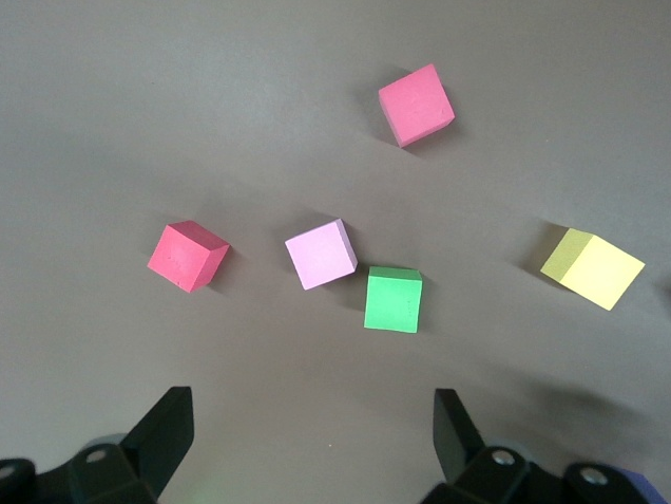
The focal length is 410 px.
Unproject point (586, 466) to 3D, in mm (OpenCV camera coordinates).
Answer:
(62, 53, 99)

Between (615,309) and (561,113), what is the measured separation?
0.794 feet

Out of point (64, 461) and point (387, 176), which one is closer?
point (387, 176)

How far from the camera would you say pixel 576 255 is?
429mm

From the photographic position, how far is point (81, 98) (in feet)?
1.736

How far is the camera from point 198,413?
58.5 centimetres

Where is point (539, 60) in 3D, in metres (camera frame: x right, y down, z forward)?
(0.228, -0.214, 0.454)

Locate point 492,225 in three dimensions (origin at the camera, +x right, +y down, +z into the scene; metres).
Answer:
(0.189, -0.032, 0.490)

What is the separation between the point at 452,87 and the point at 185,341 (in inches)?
18.76

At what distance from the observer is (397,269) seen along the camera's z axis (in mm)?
501

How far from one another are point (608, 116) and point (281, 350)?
484 millimetres

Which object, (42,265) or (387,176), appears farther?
(42,265)

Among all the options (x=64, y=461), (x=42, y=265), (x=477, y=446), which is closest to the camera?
(x=477, y=446)

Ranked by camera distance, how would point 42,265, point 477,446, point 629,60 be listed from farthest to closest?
point 42,265 > point 629,60 > point 477,446

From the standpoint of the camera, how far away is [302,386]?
0.557 metres

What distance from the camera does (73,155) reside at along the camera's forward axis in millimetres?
544

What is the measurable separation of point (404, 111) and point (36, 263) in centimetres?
54.3

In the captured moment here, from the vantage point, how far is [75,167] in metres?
0.546

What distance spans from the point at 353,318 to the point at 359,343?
0.115 feet

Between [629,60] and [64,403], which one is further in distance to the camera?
[64,403]

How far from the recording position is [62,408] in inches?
24.17

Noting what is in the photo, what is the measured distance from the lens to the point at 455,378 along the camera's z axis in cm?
52.7

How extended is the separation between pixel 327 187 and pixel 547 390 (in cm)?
37.9
